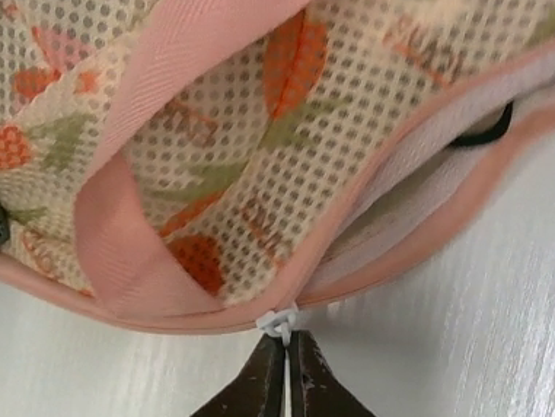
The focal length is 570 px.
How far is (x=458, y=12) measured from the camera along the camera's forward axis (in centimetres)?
12.2

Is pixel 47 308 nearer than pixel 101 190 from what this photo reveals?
No

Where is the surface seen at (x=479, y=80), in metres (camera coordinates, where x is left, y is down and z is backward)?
(-0.044, -0.028, -0.124)

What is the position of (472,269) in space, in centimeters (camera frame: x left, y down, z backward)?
(-4.9, 1.5, -14.0)

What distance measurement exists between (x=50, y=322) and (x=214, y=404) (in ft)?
0.339

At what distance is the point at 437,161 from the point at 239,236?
5.2cm

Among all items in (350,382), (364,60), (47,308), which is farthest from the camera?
(47,308)

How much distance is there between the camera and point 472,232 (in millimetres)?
141

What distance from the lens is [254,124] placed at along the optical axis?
139mm

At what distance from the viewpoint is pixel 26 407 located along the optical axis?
176 mm

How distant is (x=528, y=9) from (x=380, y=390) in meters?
0.096

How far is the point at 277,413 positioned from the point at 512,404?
0.076m

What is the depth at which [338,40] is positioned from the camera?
129mm

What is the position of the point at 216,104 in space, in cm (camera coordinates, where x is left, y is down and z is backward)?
(1.4, -2.4, -13.6)

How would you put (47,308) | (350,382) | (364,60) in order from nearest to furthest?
(364,60) < (350,382) < (47,308)

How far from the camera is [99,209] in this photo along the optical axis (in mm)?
143

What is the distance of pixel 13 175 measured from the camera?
0.155 meters

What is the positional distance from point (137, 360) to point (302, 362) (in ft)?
0.239

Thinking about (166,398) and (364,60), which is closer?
(364,60)

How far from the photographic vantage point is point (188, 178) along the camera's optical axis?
0.468 feet

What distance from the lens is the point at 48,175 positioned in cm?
15.0

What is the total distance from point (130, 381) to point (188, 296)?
4.5cm
